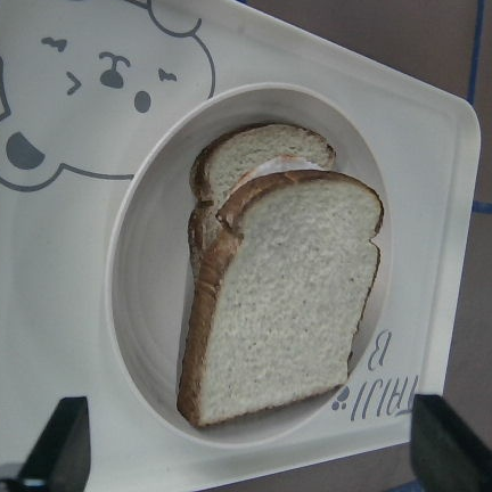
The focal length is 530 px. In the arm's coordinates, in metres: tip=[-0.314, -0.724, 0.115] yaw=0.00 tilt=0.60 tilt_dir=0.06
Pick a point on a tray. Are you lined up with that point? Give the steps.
Tray: at (83, 48)
Spot straight below the gripper: (94, 325)
Gap right in the image: about -0.004 m
Gap up in the image: about 0.130 m
Image right, in the arm's axes = (cos(yaw), sin(yaw)) = (cos(0.00), sin(0.00)) = (1.000, 0.000)
Image up, in the arm's axes = (-sin(yaw), cos(yaw)) = (0.000, 1.000)
Move = gap right * image right + gap up * image up = -0.004 * (1.000, 0.000) + 0.130 * (0.000, 1.000) = (-0.004, 0.130) m
New position = tip + move = (-0.314, -0.724) + (-0.004, 0.130) = (-0.318, -0.594) m
Length of the move = sqrt((-0.004)^2 + 0.130^2) = 0.130 m
Lined up (within 0.02 m)? 0.130 >= 0.02, so no
